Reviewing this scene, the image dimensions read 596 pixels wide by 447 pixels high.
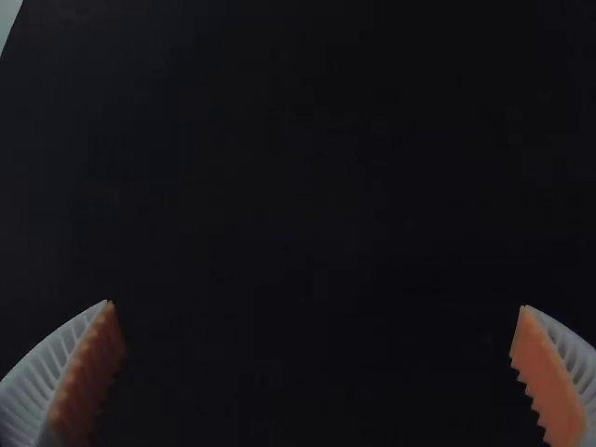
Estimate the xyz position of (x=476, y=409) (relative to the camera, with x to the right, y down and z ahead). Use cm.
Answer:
(6.8, 7.7, 20.5)

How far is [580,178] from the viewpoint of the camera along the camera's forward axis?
0.250 m

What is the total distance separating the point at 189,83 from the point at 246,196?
89mm

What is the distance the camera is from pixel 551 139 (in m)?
0.262

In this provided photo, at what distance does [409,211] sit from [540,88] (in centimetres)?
12.6

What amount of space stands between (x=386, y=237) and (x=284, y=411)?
92mm

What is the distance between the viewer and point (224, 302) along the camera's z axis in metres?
0.225

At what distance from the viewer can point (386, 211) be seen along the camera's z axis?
24.3cm

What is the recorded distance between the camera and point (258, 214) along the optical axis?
0.243m

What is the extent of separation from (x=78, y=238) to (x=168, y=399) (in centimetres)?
9.6

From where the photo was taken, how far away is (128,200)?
0.248 m

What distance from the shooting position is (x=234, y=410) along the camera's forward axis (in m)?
0.206

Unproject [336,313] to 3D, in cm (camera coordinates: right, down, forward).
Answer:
(0.7, 3.5, 22.2)

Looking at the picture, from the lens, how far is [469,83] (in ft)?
0.913

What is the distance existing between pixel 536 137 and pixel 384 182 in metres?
0.096

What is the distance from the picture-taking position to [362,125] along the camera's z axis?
10.44 inches

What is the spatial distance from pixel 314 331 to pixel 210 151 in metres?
0.108

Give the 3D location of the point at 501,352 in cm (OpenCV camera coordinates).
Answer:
(8.1, 5.4, 21.4)
